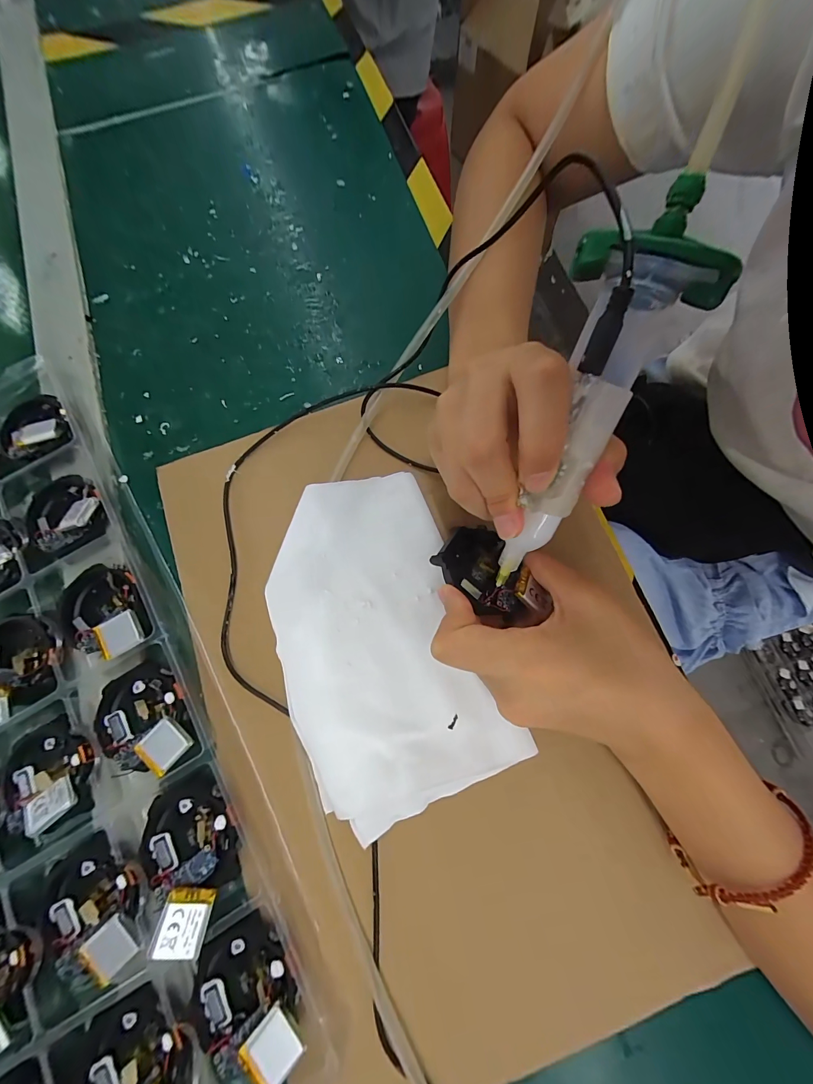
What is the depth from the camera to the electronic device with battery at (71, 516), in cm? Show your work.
Edges: (26, 535), (100, 497)
Real size across the line of sight ≈ 5.3 cm
Apparent size = √((100 − 26)² + (535 − 497)²) = 83 px
Focal length ≈ 360 px
Distance from the camera = focal length × real size ÷ apparent size = 360 × 5.3 ÷ 83 = 23.0 cm
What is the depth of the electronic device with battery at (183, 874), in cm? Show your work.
Edges: (176, 781), (195, 959)
Real size across the line of sight ≈ 9.0 cm
Apparent size = √((195 − 176)² + (959 − 781)²) = 179 px
Distance from the camera = focal length × real size ÷ apparent size = 360 × 9.0 ÷ 179 = 18.1 cm
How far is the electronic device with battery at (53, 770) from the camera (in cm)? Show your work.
Edges: (48, 722), (48, 832)
Real size across the line of sight ≈ 5.9 cm
Apparent size = 832 − 722 = 110 px
Distance from the camera = focal length × real size ÷ apparent size = 360 × 5.9 ÷ 110 = 19.3 cm
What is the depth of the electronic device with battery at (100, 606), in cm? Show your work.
Edges: (106, 565), (106, 660)
Real size across the line of sight ≈ 5.7 cm
Apparent size = 660 − 565 = 95 px
Distance from the camera = focal length × real size ÷ apparent size = 360 × 5.7 ÷ 95 = 21.6 cm
